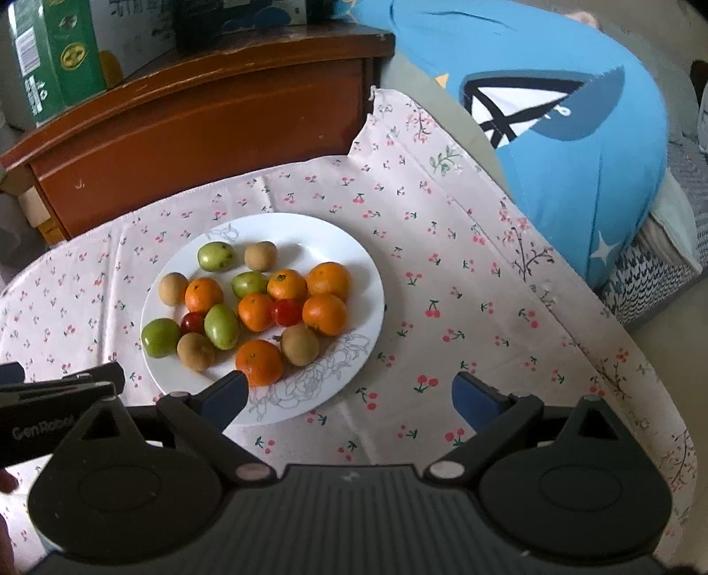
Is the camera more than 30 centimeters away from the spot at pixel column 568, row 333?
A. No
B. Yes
A. No
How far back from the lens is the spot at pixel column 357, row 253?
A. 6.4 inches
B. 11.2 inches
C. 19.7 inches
B. 11.2 inches
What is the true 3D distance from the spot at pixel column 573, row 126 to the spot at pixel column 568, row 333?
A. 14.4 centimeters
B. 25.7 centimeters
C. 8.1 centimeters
A. 14.4 centimeters
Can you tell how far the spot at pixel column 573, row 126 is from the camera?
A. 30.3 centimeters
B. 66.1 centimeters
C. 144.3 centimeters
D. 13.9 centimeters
D. 13.9 centimeters
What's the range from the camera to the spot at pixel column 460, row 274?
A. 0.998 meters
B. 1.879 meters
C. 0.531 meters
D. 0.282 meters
D. 0.282 meters
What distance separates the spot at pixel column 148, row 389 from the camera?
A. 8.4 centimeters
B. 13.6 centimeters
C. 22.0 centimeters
C. 22.0 centimeters
